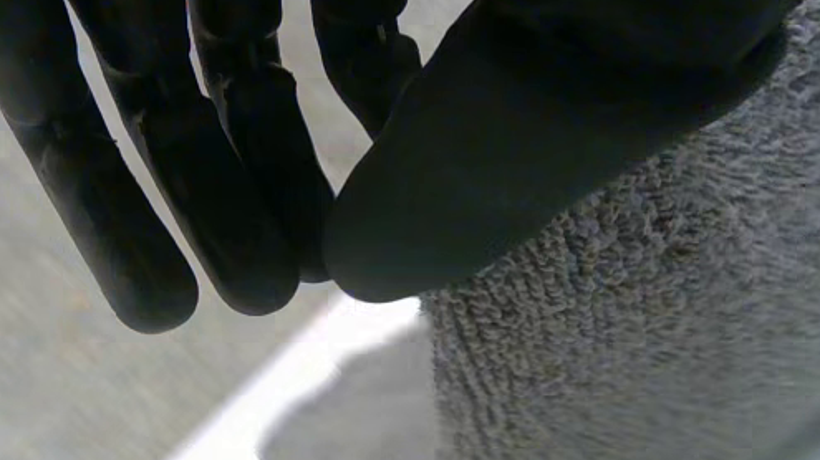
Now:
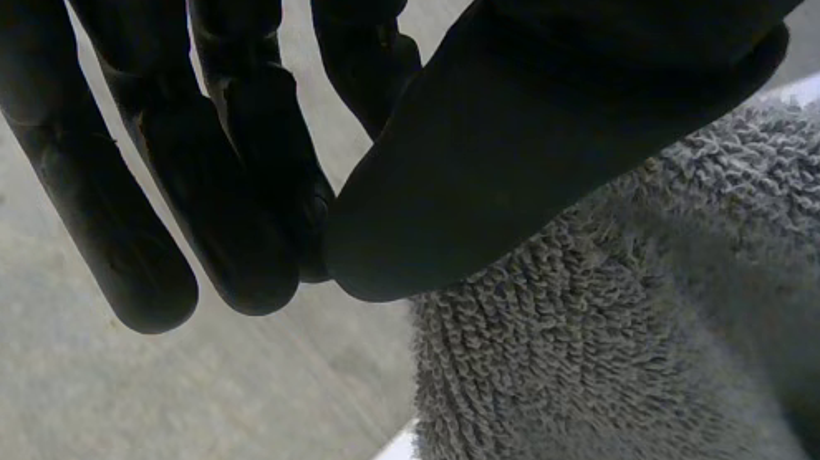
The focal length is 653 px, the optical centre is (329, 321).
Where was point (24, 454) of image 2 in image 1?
out of view
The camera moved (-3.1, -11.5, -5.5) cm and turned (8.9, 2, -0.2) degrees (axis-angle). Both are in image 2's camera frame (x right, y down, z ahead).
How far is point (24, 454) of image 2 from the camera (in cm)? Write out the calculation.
Match in image 1: out of view, so can't triangulate
Depth ≈ 67.9 cm
